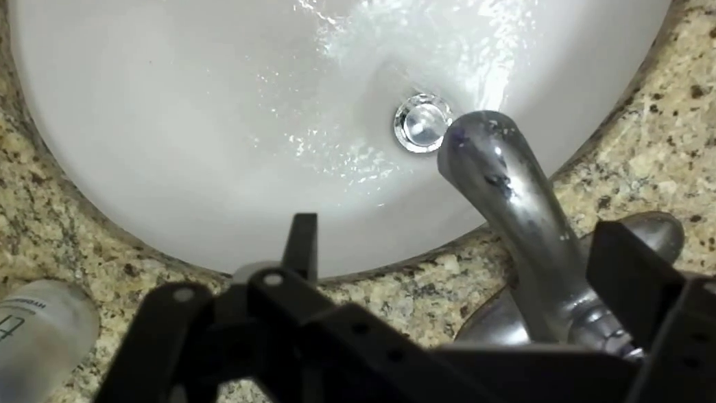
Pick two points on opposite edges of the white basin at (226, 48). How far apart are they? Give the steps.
Actual size ≈ 35.9 cm
Edge pixels: (27, 101), (616, 101)
Apparent size = 616 − 27 = 589 px
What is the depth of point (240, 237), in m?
0.34
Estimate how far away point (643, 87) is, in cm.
29.3
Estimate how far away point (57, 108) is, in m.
0.31
